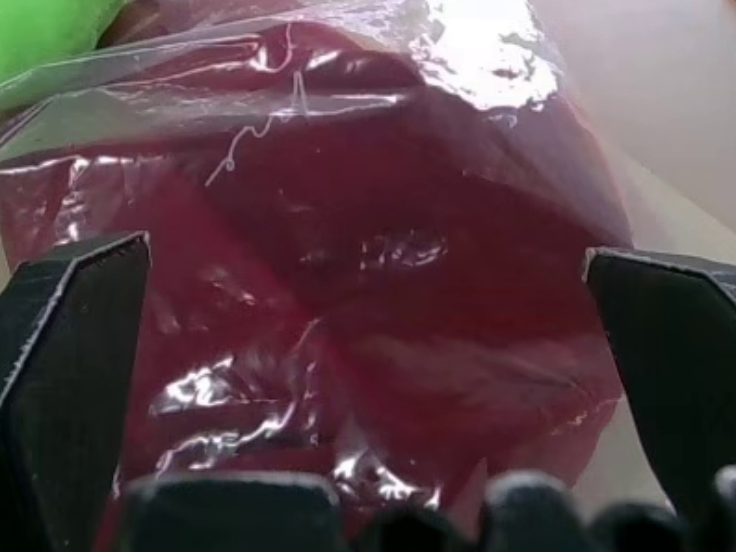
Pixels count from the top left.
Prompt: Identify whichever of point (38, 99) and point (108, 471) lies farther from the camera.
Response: point (38, 99)

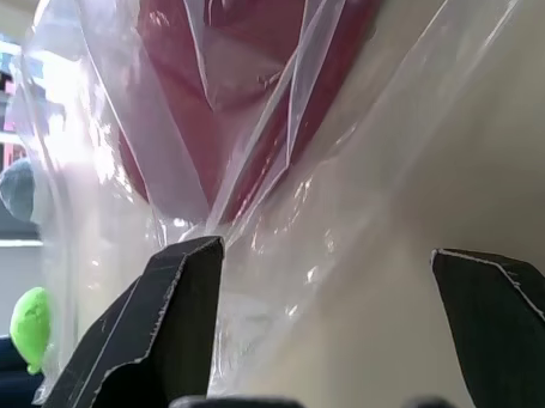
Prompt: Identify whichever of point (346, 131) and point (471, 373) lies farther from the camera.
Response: point (346, 131)

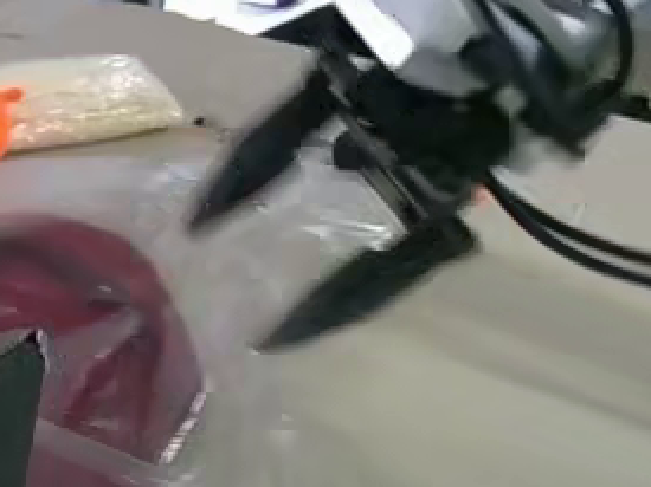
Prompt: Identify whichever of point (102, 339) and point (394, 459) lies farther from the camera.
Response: point (394, 459)

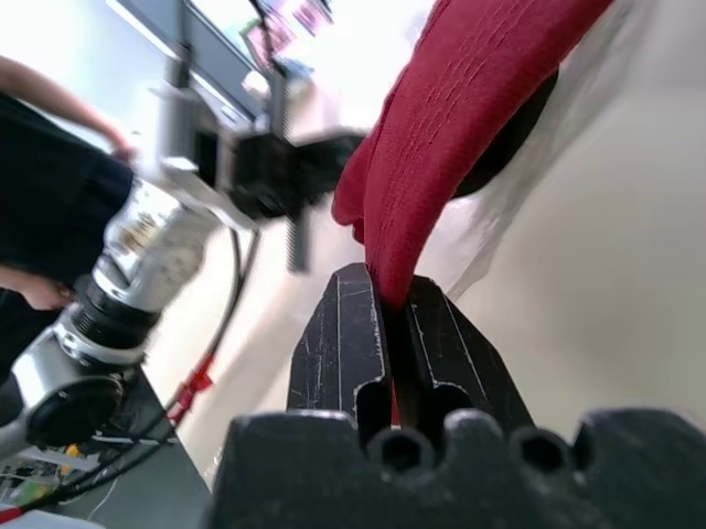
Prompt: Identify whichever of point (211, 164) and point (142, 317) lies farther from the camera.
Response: point (142, 317)

